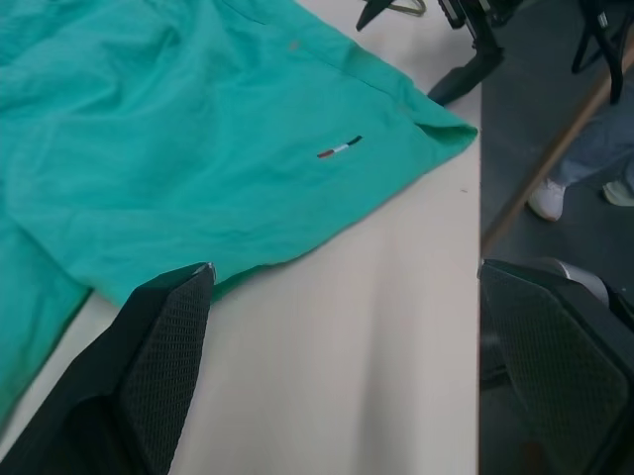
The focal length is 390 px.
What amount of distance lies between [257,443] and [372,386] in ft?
0.17

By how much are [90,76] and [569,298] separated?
26.5 cm

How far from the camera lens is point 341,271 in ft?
0.64

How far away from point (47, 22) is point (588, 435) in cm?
33.8

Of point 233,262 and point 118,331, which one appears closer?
point 118,331

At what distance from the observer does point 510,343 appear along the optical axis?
0.287 ft

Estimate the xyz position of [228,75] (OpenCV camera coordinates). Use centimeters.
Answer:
(-6.0, -11.2, 26.4)

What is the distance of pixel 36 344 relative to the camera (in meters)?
0.15

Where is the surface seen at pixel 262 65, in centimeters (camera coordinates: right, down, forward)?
(-3.9, -12.4, 27.6)

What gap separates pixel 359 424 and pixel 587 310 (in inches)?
4.34

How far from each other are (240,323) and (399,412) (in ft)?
0.25

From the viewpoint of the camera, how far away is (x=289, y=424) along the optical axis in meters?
0.15

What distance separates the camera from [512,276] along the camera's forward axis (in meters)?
0.09

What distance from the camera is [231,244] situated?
18.6 cm

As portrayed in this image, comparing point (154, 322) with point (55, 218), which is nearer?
point (154, 322)

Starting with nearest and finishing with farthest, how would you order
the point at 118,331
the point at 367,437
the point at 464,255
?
the point at 118,331 < the point at 367,437 < the point at 464,255

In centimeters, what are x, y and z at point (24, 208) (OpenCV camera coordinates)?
(-13.2, -1.5, 17.4)

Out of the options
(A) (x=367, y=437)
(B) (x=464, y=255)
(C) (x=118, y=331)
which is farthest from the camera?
(B) (x=464, y=255)

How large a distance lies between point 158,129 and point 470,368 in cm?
20.0

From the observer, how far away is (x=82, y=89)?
0.23 m

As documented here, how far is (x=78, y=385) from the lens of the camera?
0.06 metres

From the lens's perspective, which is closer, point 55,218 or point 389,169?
point 55,218

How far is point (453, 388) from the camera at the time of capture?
0.543 ft
